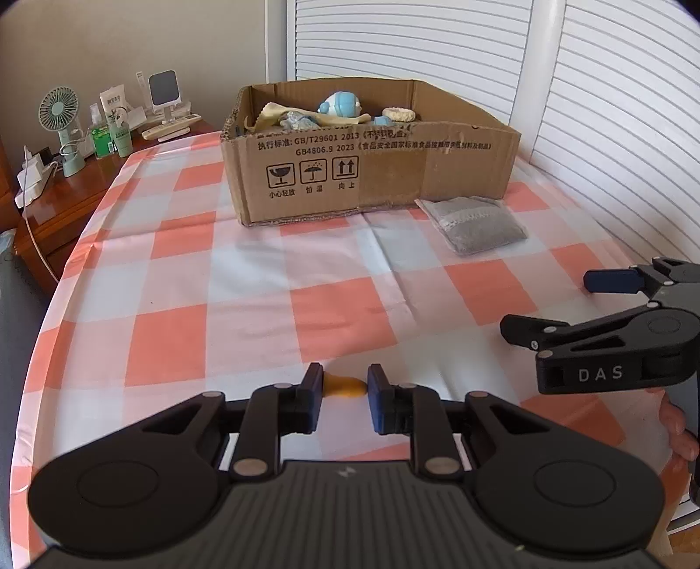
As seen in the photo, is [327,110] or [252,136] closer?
[252,136]

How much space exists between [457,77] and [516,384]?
1.770 feet

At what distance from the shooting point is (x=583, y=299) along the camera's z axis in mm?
204

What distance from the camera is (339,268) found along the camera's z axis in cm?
21.9

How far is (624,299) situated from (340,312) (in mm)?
242

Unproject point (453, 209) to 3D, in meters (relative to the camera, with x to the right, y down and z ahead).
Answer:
(0.086, -0.067, 0.247)

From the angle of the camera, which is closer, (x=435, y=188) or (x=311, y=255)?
(x=311, y=255)

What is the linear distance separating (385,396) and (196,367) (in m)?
0.116

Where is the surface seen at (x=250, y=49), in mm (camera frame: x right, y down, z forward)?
(-283, -716, 733)

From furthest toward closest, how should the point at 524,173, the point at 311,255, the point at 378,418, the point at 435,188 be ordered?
the point at 524,173
the point at 435,188
the point at 311,255
the point at 378,418

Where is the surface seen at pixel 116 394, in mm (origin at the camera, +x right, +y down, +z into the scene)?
(-132, 59, 147)

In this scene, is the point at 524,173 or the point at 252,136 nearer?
the point at 252,136

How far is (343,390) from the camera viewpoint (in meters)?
0.150

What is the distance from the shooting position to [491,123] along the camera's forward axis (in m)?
0.265

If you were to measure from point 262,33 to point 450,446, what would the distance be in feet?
3.498

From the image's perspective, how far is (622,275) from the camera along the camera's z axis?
174mm

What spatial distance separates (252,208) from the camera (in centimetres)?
23.4

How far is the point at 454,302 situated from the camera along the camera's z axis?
7.92 inches

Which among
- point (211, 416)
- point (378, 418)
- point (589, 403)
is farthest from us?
point (589, 403)

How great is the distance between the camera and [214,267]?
21.8 centimetres

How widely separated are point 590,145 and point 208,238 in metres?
0.476

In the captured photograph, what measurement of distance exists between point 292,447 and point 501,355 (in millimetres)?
126

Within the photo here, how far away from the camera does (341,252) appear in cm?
23.0
